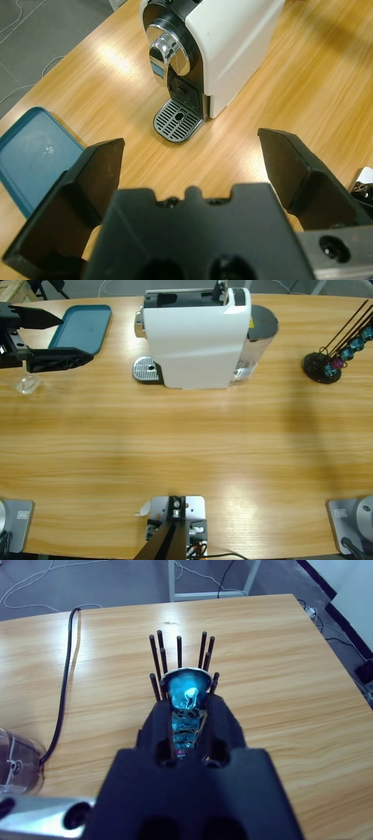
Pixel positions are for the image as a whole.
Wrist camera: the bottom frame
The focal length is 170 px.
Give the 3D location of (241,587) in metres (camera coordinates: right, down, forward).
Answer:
(0.533, -1.269, 1.806)

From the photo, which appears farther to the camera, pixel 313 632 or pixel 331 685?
pixel 313 632

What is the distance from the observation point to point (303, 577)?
202.2 cm

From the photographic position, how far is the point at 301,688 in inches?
14.11

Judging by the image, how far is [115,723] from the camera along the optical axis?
30.2 cm

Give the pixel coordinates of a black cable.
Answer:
(65, 675)

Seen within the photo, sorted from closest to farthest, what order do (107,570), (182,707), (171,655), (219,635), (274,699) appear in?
(182,707) < (274,699) < (171,655) < (219,635) < (107,570)

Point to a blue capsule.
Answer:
(186,691)

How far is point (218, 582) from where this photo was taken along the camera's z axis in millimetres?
1831

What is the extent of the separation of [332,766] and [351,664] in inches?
67.53

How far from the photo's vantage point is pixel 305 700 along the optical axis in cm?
34.7

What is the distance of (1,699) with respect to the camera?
307 mm

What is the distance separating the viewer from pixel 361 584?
134.0cm

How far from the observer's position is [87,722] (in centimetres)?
30.1

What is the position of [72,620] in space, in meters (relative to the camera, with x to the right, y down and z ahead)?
(-0.272, -0.199, 0.392)

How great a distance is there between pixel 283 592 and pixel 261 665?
205.0 cm

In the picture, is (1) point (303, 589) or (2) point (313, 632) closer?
(2) point (313, 632)

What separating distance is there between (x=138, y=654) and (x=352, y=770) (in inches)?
17.95

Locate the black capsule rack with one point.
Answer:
(178, 653)

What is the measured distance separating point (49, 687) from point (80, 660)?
7.7cm
